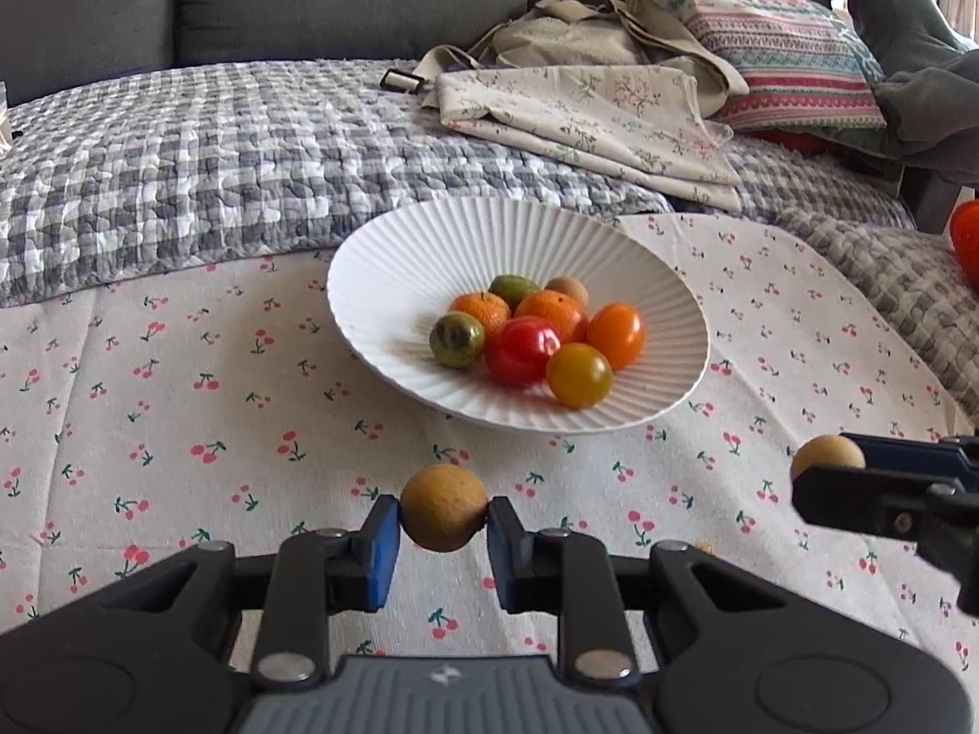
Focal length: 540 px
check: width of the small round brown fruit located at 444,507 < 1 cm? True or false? False
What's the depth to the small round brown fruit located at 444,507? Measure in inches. Roughly 5.6 in
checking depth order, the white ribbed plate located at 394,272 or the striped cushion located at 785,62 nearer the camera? The white ribbed plate
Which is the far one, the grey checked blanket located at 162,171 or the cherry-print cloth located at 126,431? The grey checked blanket
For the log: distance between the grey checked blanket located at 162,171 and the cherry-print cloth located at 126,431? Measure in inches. Roughly 8.2 in
